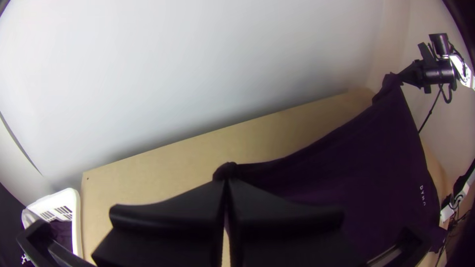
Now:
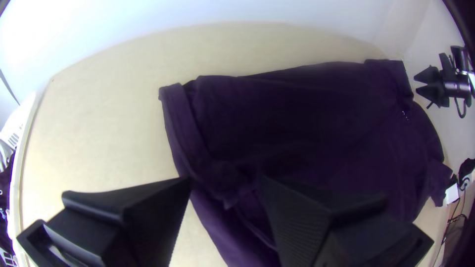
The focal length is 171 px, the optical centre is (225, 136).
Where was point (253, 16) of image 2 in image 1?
[258, 100]
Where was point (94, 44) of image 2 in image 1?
[119, 139]
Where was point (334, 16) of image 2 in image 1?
[329, 74]
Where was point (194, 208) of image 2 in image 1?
out of view
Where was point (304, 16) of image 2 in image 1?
[302, 85]
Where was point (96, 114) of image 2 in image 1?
hidden
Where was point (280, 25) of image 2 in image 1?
[283, 113]
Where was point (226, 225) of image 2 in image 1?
out of view
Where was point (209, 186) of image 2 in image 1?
out of view
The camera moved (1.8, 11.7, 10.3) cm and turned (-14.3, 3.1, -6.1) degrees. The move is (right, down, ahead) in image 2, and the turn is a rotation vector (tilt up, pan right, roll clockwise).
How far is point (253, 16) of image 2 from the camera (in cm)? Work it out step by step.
In image 1: (258, 100)
Lens distortion: too large to triangulate
Depth by eye ~ 42.0 cm
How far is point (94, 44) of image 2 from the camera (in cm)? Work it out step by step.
In image 1: (119, 139)
Lens distortion: too large to triangulate
Depth by eye ~ 31.5 cm
